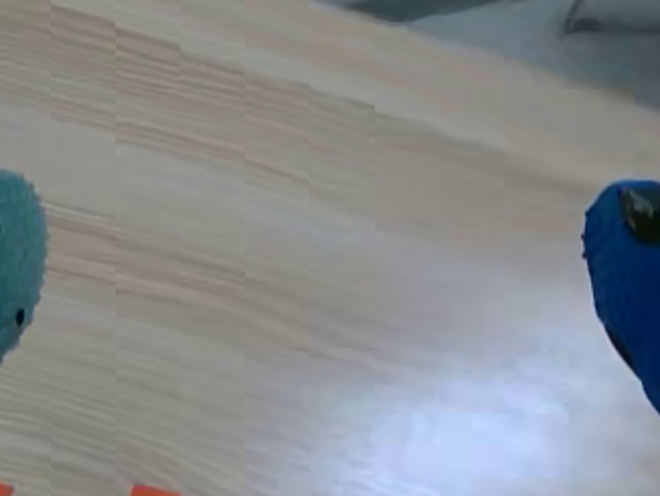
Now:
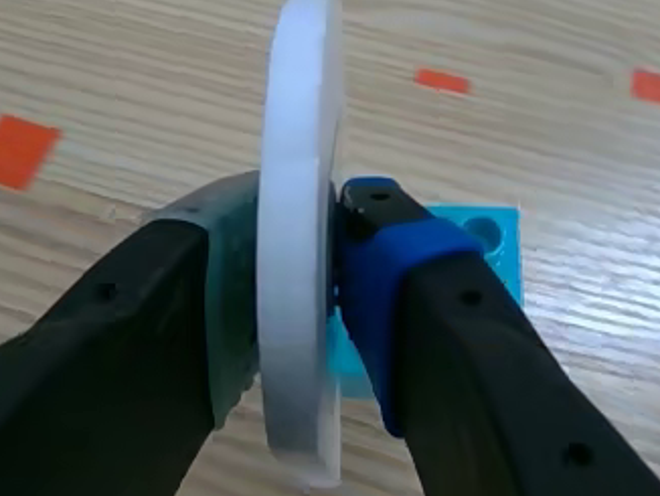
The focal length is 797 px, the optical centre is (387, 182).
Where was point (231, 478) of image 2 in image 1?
out of view
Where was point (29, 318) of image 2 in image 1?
out of view
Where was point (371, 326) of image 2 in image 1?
on the gripper
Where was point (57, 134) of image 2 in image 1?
out of view
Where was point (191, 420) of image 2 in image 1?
on the gripper
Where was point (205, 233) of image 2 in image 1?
on the gripper
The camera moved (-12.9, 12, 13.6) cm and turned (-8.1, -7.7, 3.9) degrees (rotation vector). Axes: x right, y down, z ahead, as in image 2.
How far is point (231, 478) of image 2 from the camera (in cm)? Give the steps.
Same point in image 1: out of view, so can't triangulate
Depth by eye ≈ 18.5 cm
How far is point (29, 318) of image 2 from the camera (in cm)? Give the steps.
Same point in image 1: out of view, so can't triangulate
Depth by eye ≈ 19.8 cm
